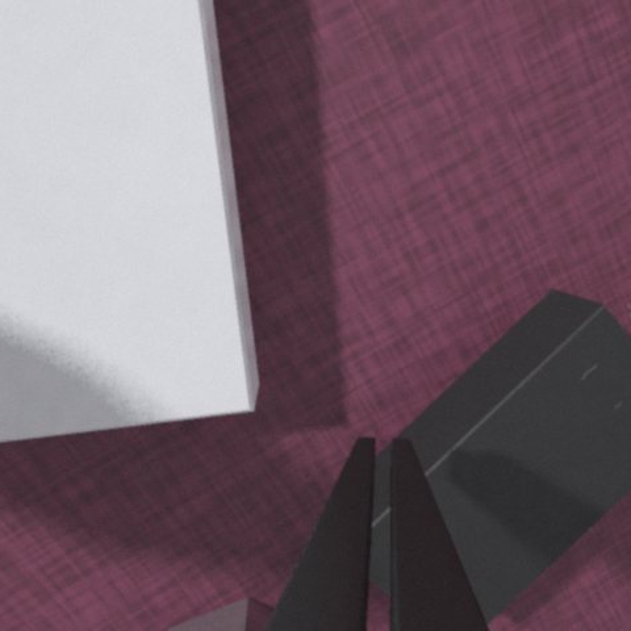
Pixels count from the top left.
Query: where's the point at column 514, row 380 from the tool tip, lateral vertical and depth
Result: 2.9 centimeters right, 0.2 centimeters up, 2.8 centimeters forward
Query: Do we move right or left to line up with the block @ column 535, row 444?
Result: right
Query: Measure how far the point at column 172, row 285 is from the gripper's fingertips.
Result: approximately 5.3 centimeters
Query: how about the point at column 193, row 607, up or down from the gripper axis in the gripper cam?
Result: down
Query: If the hand keeps moving straight where it points, how far until the fingertips are level with the block @ column 535, row 444?
Result: approximately 2.5 centimeters
Query: Relative to the hand, does the point at column 193, row 607 fall on the left or right?
Result: left
